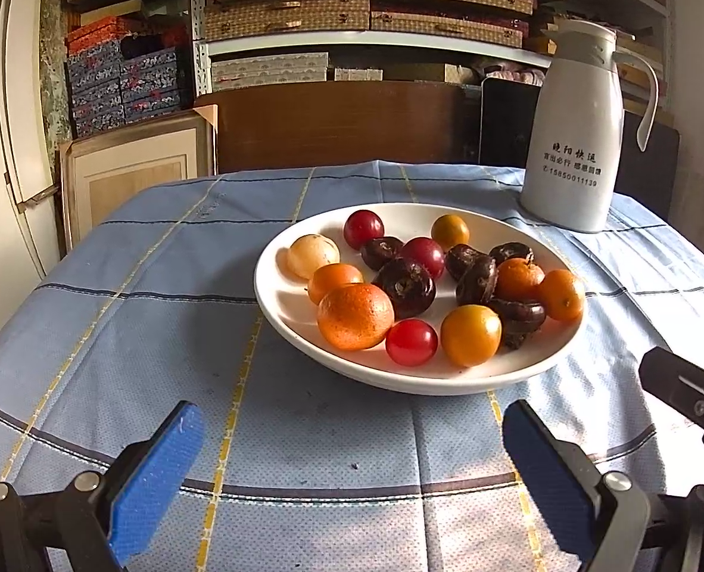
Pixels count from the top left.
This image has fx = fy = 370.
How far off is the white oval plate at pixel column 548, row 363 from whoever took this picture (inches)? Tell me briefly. Close to 7.0 inches.
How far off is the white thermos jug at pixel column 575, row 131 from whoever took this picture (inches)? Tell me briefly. Close to 15.0 inches.
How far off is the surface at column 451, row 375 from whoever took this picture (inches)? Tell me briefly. Close to 8.3 inches.
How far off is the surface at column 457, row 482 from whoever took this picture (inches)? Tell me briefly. Close to 6.4 inches.
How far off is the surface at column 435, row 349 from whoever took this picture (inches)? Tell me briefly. Close to 8.3 inches.
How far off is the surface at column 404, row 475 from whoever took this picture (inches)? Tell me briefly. Close to 6.6 inches.
